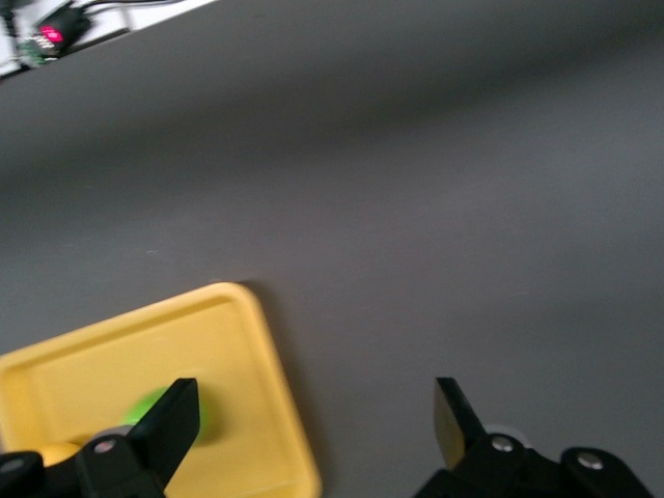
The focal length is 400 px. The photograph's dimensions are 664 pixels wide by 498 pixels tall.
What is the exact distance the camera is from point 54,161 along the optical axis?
46.3 cm

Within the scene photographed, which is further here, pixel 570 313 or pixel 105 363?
pixel 105 363

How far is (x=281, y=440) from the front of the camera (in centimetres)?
44.5

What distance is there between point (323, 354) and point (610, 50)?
1.439ft

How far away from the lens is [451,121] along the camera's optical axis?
1.394 ft

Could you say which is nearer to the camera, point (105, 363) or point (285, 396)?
point (285, 396)

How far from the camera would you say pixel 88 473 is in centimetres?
9.4

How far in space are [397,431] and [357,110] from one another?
350mm

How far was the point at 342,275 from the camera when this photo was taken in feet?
1.433

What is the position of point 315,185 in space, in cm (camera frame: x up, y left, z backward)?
(7.1, 2.0, -43.7)

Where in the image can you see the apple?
(145, 406)

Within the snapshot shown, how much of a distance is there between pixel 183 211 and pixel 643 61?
512 millimetres

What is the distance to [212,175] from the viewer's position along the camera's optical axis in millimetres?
447

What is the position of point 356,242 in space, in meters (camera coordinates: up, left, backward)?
(0.009, -0.023, -0.435)

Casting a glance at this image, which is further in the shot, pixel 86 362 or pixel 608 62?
pixel 86 362

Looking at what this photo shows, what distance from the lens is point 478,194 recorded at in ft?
1.391

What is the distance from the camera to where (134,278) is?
18.08 inches

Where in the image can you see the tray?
(105, 354)

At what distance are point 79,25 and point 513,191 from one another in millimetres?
533
